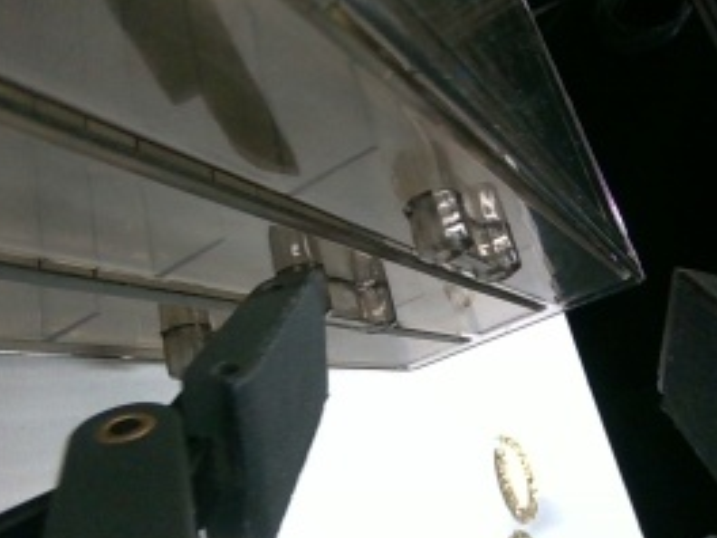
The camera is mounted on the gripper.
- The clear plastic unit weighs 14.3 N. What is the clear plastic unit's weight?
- The clear plastic unit weighs 14.3 N.
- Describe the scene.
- A clear plastic unit with block-like transparent handles fills the upper part of the view, seen at a tilt. Dark gripper fingers show at the left and right, with one in front of the unit. Below is a bright white surface with a small gold item on it, and the area at the right is very dark.
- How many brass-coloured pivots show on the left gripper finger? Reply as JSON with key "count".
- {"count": 1}
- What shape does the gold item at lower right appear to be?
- It looks like an oval ring.
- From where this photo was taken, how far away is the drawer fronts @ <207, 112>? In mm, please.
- Roughly 77 mm
